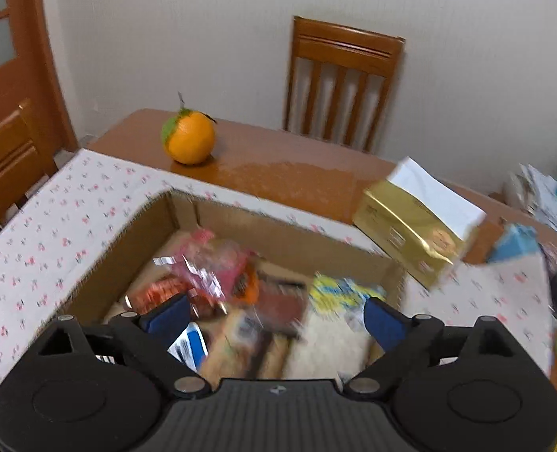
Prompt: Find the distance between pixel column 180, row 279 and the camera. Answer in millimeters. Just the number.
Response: 249

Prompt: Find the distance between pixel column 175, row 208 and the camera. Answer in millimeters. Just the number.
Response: 305

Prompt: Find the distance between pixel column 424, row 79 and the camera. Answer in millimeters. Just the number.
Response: 868

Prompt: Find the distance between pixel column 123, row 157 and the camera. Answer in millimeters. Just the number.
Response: 441

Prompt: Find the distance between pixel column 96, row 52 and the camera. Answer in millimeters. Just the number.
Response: 1193

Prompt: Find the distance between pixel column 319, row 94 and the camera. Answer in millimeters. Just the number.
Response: 1014

